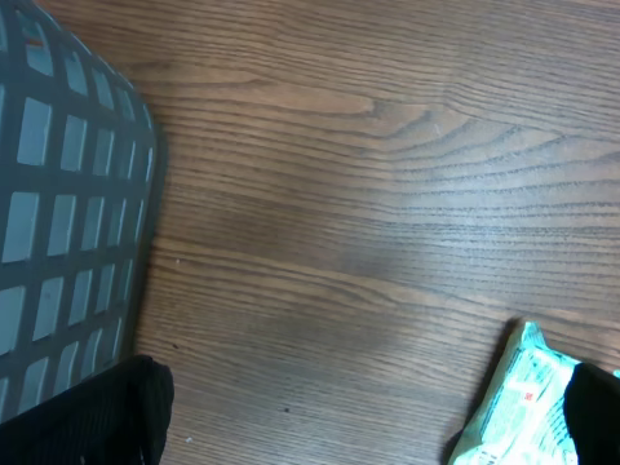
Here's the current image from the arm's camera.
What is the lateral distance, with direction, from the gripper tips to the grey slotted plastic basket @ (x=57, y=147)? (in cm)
12.0 cm left
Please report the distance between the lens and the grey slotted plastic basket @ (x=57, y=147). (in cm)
Approximately 16.5 cm
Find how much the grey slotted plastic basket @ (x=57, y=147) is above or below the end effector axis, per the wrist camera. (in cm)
3.0 cm up
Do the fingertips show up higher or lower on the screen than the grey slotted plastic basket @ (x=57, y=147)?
Lower
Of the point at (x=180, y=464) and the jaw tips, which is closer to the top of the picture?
The jaw tips
